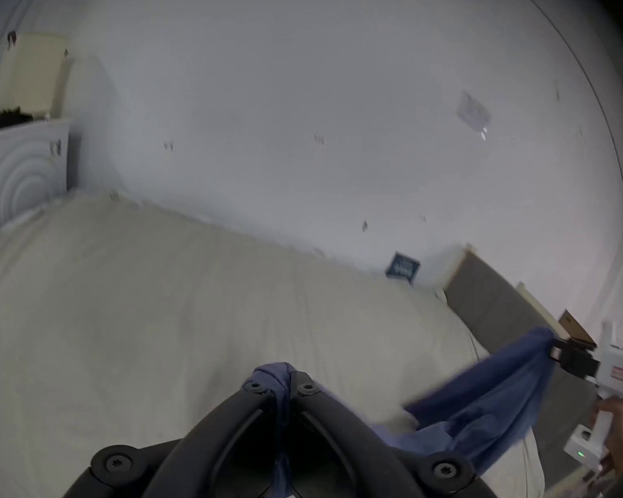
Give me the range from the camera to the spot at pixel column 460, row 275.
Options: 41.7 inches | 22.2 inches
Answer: 41.7 inches
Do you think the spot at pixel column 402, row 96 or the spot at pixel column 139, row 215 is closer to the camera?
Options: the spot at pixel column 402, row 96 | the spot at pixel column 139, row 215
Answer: the spot at pixel column 139, row 215
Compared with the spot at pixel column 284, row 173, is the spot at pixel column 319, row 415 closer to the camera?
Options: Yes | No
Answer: Yes
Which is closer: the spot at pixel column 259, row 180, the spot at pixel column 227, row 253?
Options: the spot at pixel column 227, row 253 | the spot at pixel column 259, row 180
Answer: the spot at pixel column 227, row 253
